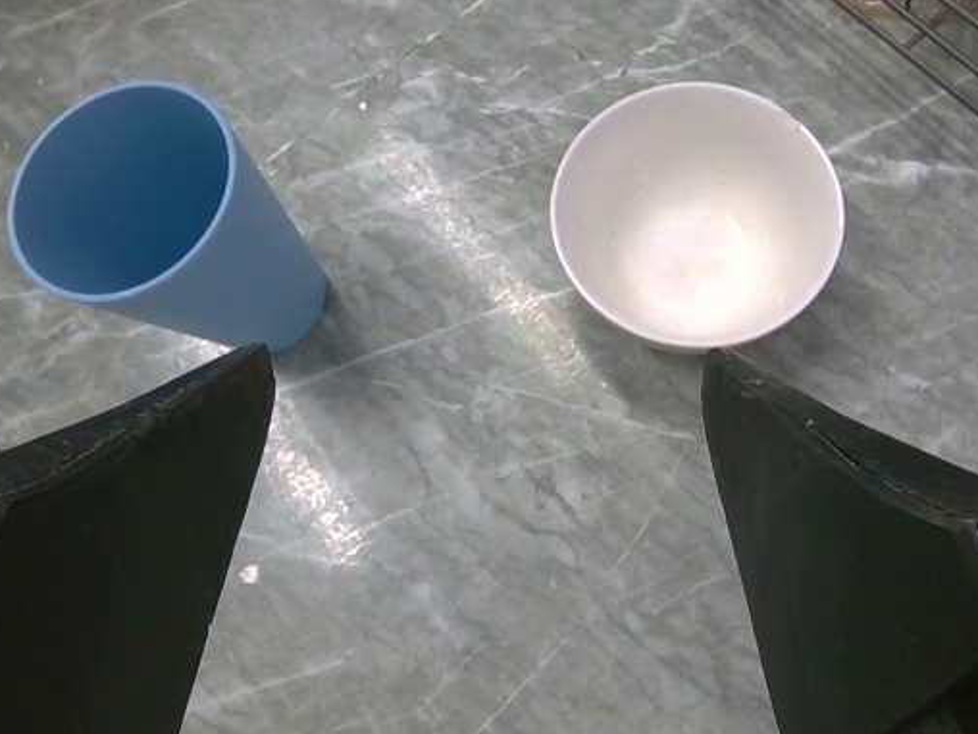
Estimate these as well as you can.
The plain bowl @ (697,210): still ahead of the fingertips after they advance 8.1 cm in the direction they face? Yes.
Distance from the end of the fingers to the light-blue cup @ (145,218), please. roughly 239 mm
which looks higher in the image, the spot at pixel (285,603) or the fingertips The fingertips are higher in the image.
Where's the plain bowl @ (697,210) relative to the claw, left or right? For the plain bowl @ (697,210), it's right.
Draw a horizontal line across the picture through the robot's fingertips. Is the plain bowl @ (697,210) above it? Yes.
